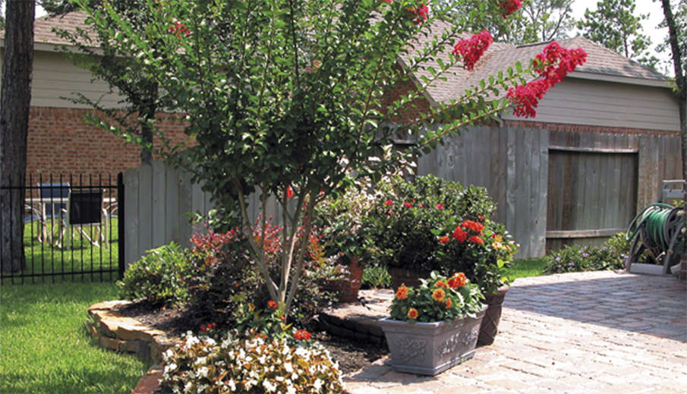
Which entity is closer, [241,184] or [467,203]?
[241,184]

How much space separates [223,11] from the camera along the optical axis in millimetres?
3910

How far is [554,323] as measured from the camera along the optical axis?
5598 mm

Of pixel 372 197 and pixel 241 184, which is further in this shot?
pixel 372 197

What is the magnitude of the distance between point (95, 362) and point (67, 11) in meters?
8.30

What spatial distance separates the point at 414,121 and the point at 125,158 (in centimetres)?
1210

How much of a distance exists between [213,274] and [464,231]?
1871 millimetres

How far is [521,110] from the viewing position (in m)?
4.45

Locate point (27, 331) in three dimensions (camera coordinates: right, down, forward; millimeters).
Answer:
(-2641, 1123, 5645)

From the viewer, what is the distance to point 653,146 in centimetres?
1166

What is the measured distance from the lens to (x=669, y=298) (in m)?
6.84

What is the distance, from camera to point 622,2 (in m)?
32.1

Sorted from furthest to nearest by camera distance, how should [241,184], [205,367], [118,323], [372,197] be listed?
1. [372,197]
2. [118,323]
3. [241,184]
4. [205,367]

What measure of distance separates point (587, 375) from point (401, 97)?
2063 millimetres

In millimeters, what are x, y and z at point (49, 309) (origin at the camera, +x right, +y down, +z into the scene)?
(-2813, 1076, 6465)

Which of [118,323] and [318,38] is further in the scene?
[118,323]

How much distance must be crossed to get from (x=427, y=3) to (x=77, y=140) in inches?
494

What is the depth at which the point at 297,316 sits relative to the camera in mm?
4809

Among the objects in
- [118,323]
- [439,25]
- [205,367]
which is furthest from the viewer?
[439,25]

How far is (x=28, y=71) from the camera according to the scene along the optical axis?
28.4 feet

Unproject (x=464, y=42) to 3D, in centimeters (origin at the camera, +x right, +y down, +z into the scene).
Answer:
(78, -100, 439)

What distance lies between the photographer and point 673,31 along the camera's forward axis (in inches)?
551

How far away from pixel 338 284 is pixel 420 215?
0.90 meters
